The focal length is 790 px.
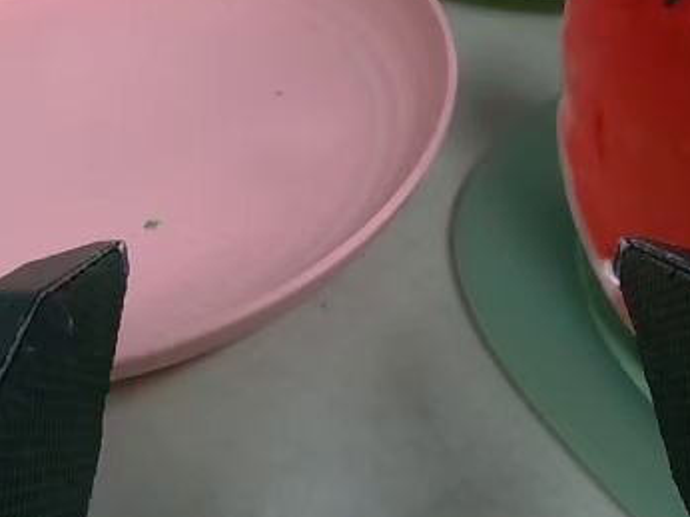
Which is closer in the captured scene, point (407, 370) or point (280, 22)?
point (407, 370)

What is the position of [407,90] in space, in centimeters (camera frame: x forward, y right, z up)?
(20.8, 1.7, 4.5)

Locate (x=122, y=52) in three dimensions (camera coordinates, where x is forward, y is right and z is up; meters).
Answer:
(0.235, -0.068, 0.063)

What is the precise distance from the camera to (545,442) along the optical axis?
0.510 feet

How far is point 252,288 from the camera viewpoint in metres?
0.175

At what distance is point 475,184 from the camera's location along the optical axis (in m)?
0.199

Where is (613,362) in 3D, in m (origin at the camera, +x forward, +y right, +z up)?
(0.163, 0.054, -0.021)

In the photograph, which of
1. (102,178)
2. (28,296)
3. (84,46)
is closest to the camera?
(28,296)

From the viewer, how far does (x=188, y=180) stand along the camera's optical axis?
20.2 cm

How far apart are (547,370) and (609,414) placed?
0.047ft

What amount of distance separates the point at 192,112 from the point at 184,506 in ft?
0.368

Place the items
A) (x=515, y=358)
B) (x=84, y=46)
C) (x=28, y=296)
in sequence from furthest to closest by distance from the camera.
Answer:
(x=84, y=46)
(x=515, y=358)
(x=28, y=296)

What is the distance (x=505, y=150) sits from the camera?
0.207 meters

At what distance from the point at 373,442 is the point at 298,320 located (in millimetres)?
33

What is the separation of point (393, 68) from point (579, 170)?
7.5 centimetres

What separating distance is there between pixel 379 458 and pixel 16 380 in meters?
0.097

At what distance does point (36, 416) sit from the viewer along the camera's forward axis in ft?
0.238

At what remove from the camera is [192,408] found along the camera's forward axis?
16.2 cm

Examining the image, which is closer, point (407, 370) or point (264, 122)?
point (407, 370)

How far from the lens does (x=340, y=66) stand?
0.738 feet

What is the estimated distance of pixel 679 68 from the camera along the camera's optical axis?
0.137 metres

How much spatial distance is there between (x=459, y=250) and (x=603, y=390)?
4.5 cm
